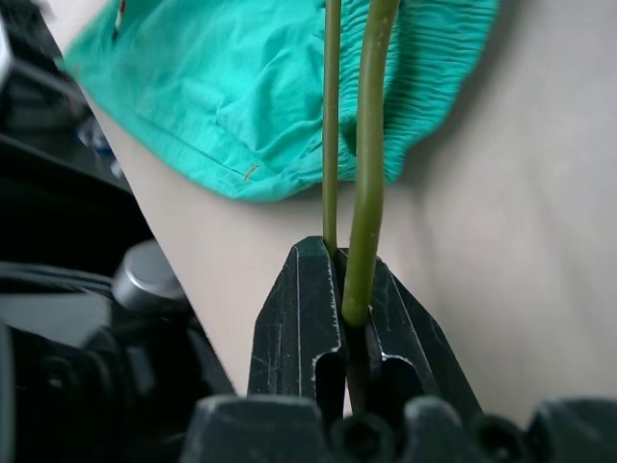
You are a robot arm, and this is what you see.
Q1. Say the depth of the spot at (179, 233). Answer in cm.
A1. Somewhere near 20.5 cm.

Q2. Tell me by how much the spot at (253, 191) is farther from the camera than the spot at (520, 122). Answer in cm.
A2. It's 4.6 cm farther away.

Q3. In this picture, how far from the camera is the spot at (553, 317)? Answer in cm.
A3. It's 10.3 cm away.

Q4. depth from camera for the spot at (248, 42)
Answer in cm.
A4. Maybe 20.0 cm.

